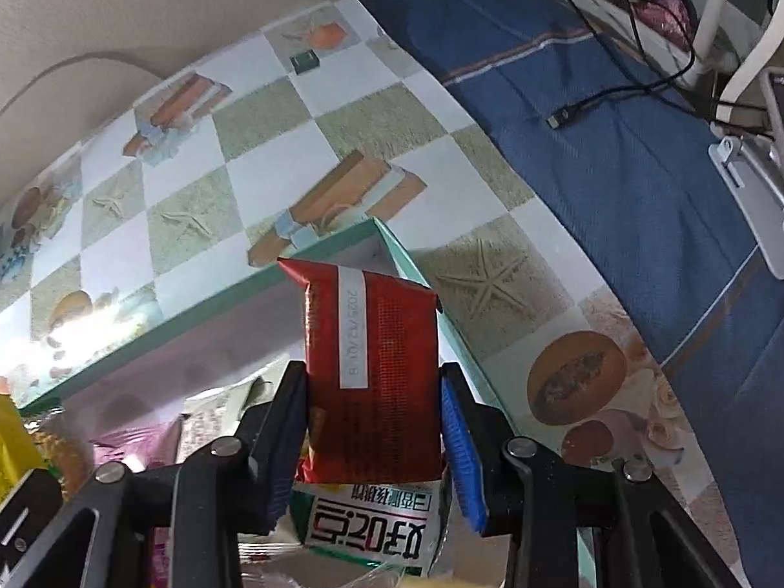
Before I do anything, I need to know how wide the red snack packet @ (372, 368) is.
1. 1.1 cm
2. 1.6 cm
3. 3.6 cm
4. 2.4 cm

3. 3.6 cm

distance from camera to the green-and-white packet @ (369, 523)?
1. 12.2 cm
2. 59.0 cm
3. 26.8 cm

1. 12.2 cm

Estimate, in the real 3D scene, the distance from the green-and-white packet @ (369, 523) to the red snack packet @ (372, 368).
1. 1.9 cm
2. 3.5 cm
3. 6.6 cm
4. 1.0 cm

3. 6.6 cm

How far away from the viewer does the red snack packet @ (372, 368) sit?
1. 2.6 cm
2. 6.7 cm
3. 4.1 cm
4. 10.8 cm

4. 10.8 cm

